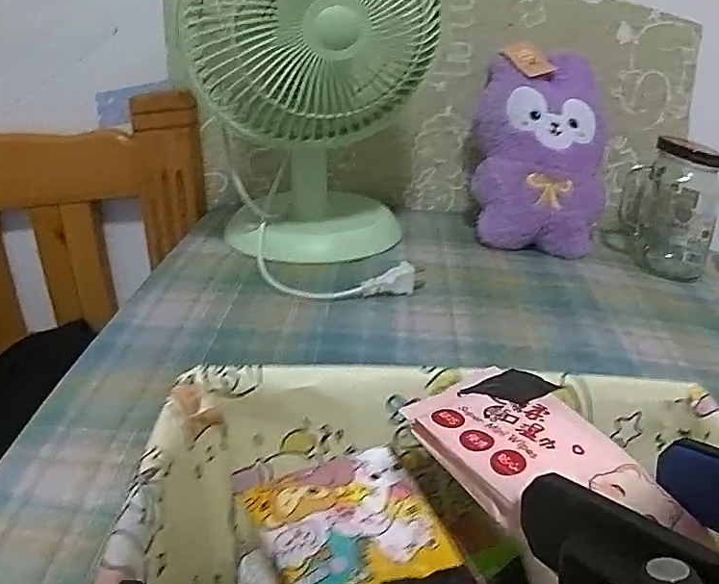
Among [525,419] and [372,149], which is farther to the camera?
[372,149]

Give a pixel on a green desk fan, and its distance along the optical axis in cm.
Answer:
(311, 73), 42.2 cm

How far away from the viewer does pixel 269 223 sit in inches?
22.17

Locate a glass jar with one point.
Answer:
(680,207)

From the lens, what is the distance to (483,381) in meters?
0.165

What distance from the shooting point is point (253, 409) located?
0.192 meters

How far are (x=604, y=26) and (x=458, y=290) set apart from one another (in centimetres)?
37.0

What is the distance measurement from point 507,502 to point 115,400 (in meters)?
0.282

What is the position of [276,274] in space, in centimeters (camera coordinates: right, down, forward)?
(-7.0, -1.5, 50.3)

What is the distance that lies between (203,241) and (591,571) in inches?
21.01

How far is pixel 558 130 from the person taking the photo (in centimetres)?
55.0

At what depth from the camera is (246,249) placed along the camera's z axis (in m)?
0.547

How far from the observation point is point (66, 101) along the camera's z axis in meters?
0.636

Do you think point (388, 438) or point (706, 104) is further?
point (706, 104)

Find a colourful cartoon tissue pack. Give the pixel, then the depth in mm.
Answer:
[352,565], 143 mm

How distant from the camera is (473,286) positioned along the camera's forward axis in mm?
500

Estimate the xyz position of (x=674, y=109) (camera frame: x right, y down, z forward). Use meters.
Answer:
(0.363, -0.234, 0.604)

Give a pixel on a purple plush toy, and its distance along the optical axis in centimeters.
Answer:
[538, 159], 55.2 centimeters

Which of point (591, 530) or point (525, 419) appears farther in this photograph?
point (525, 419)

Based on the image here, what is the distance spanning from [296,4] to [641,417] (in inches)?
14.10

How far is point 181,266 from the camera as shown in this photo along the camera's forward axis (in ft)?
1.713
